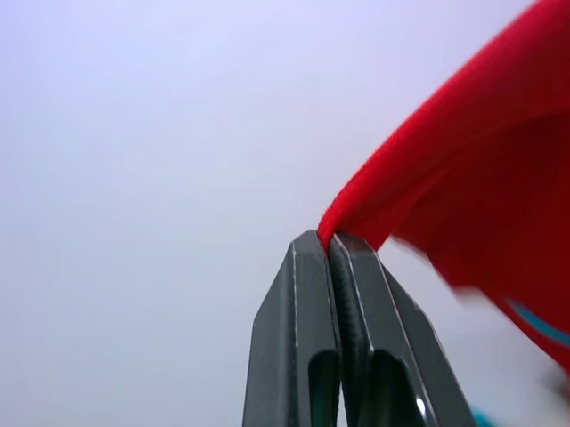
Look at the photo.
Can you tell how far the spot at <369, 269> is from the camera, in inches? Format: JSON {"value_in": 2.9}
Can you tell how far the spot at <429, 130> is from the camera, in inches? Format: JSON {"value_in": 3.3}
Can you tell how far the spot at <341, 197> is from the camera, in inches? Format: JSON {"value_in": 3.5}
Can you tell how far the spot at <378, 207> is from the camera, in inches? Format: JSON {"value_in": 3.7}
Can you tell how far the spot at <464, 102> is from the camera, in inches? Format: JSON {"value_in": 3.2}
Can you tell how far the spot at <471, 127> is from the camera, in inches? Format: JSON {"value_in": 3.4}
